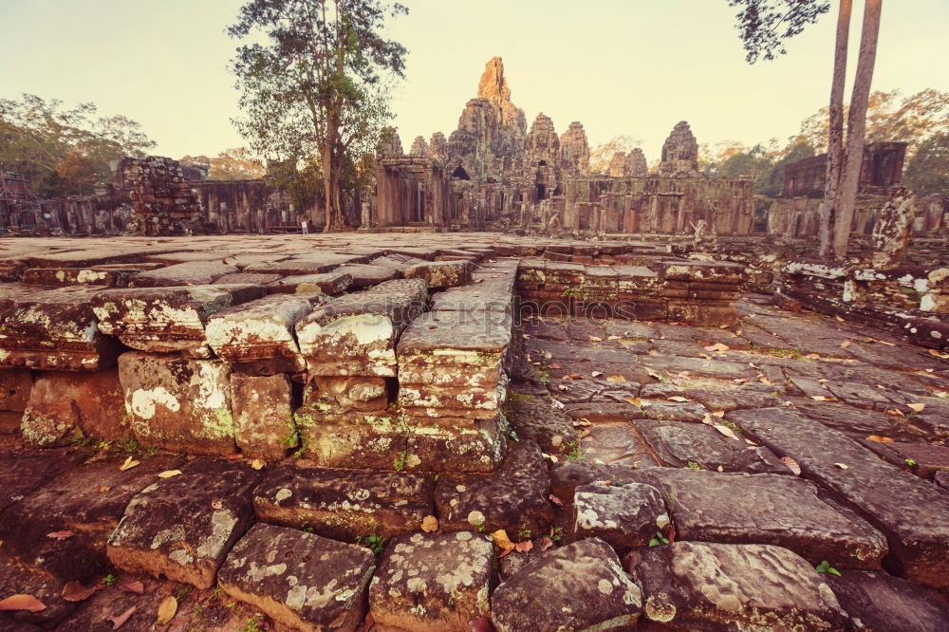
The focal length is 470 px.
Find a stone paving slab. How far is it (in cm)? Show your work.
Position in the image: (185, 523)
Edges: (117, 566), (261, 474)
Apparent span = √((261 − 117)² + (566 − 474)²) = 171 px
Actual span ≈ 47.5 cm
Depth = focal length × actual span / apparent span = 470 × 47.5 / 171 = 130.6 cm
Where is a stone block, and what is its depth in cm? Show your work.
Position in the image: (734, 587)
Edges: (629, 570), (846, 614)
Apparent span = √((846 − 629)² + (614 − 570)²) = 221 px
Actual span ≈ 52.3 cm
Depth = focal length × actual span / apparent span = 470 × 52.3 / 221 = 111.2 cm
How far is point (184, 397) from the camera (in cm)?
152.2
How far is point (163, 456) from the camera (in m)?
1.549
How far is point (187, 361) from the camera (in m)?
1.509
